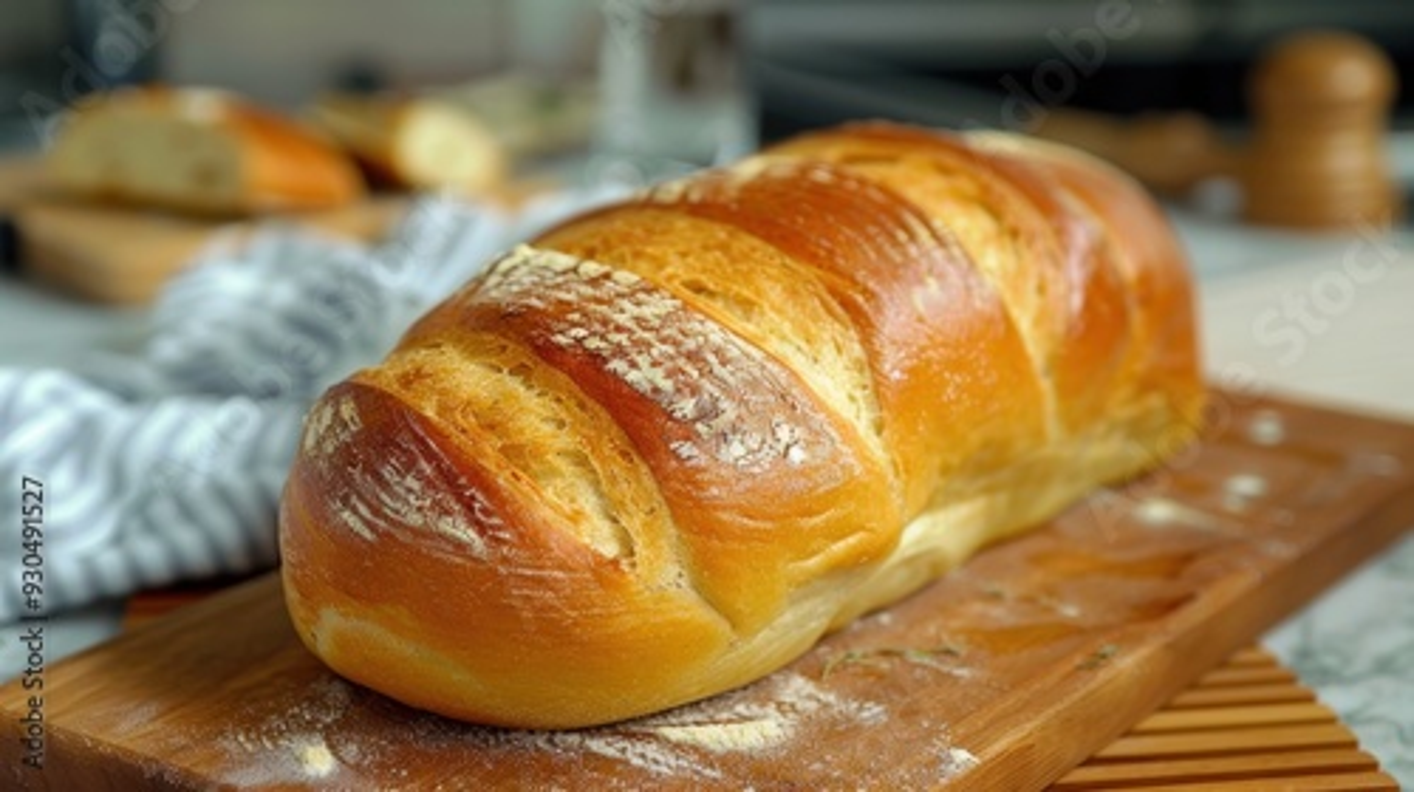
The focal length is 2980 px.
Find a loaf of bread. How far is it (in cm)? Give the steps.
Pixel: (731, 422)
Edges: (289, 601), (1180, 253)
Apparent size = √((1180 - 289)² + (601 - 253)²) = 957 px
Real size ≈ 23.6 cm
Depth = focal length · real size / apparent size = 2980 · 23.6 / 957 = 73.5 cm
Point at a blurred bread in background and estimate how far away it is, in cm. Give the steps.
Pixel: (196, 154)
Edges: (57, 140), (360, 176)
Apparent size = √((360 - 57)² + (176 - 140)²) = 305 px
Real size ≈ 13.2 cm
Depth = focal length · real size / apparent size = 2980 · 13.2 / 305 = 129.0 cm
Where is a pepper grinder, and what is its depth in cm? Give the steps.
Pixel: (1322, 134)
Edges: (1316, 227), (1327, 32)
Apparent size = √((1327 - 1316)² + (227 - 32)²) = 195 px
Real size ≈ 8.9 cm
Depth = focal length · real size / apparent size = 2980 · 8.9 / 195 = 136.0 cm
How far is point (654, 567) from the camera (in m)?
0.70
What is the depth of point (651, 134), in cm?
138.6
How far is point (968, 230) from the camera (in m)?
0.83
